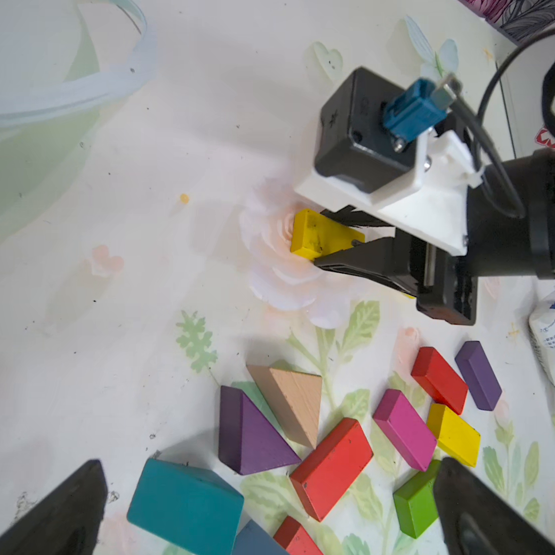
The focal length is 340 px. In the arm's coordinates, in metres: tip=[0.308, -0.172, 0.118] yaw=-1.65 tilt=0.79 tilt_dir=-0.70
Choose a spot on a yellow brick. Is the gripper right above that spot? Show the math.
Yellow brick: pixel (459, 439)
Where the gripper would land: (173, 411)
Offset right in the image ~ 0.257 m
Offset up in the image ~ -0.047 m
Image right, in the arm's axes = (cos(yaw), sin(yaw)) = (cos(-1.65), sin(-1.65)) = (-0.079, -0.997)
Image up, in the arm's axes = (-sin(yaw), cos(yaw)) = (0.997, -0.079)
Move = offset right * image right + offset up * image up = 0.257 * (-0.079, -0.997) + (-0.047) * (0.997, -0.079) = (-0.067, -0.253) m
Target = tip + move = (0.308, -0.172) + (-0.067, -0.253) = (0.241, -0.425) m
Distance to move = sqrt((-0.067)**2 + (-0.253)**2) = 0.262 m
Lined up (within 0.02 m)? 0.262 >= 0.02, so no
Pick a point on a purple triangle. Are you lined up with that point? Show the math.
Purple triangle: pixel (253, 447)
Where the gripper would land: (173, 411)
Offset right in the image ~ 0.036 m
Offset up in the image ~ -0.017 m
Image right, in the arm's axes = (cos(yaw), sin(yaw)) = (cos(-1.65), sin(-1.65)) = (-0.079, -0.997)
Image up, in the arm's axes = (-sin(yaw), cos(yaw)) = (0.997, -0.079)
Move = offset right * image right + offset up * image up = 0.036 * (-0.079, -0.997) + (-0.017) * (0.997, -0.079) = (-0.020, -0.035) m
Target = tip + move = (0.308, -0.172) + (-0.020, -0.035) = (0.288, -0.207) m
Distance to move = sqrt((-0.020)**2 + (-0.035)**2) = 0.040 m
Lined up (within 0.02 m)? 0.040 >= 0.02, so no
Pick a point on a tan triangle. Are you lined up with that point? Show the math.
Tan triangle: pixel (290, 390)
Where the gripper would land: (173, 411)
Offset right in the image ~ 0.061 m
Offset up in the image ~ 0.010 m
Image right, in the arm's axes = (cos(yaw), sin(yaw)) = (cos(-1.65), sin(-1.65)) = (-0.079, -0.997)
Image up, in the arm's axes = (-sin(yaw), cos(yaw)) = (0.997, -0.079)
Move = offset right * image right + offset up * image up = 0.061 * (-0.079, -0.997) + 0.010 * (0.997, -0.079) = (0.005, -0.062) m
Target = tip + move = (0.308, -0.172) + (0.005, -0.062) = (0.313, -0.234) m
Distance to move = sqrt(0.005**2 + (-0.062)**2) = 0.062 m
Lined up (within 0.02 m)? 0.062 >= 0.02, so no
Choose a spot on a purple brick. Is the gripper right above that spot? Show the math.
Purple brick: pixel (472, 363)
Where the gripper would land: (173, 411)
Offset right in the image ~ 0.291 m
Offset up in the image ~ 0.017 m
Image right, in the arm's axes = (cos(yaw), sin(yaw)) = (cos(-1.65), sin(-1.65)) = (-0.079, -0.997)
Image up, in the arm's axes = (-sin(yaw), cos(yaw)) = (0.997, -0.079)
Move = offset right * image right + offset up * image up = 0.291 * (-0.079, -0.997) + 0.017 * (0.997, -0.079) = (-0.006, -0.291) m
Target = tip + move = (0.308, -0.172) + (-0.006, -0.291) = (0.302, -0.463) m
Distance to move = sqrt((-0.006)**2 + (-0.291)**2) = 0.291 m
Lined up (within 0.02 m)? 0.291 >= 0.02, so no
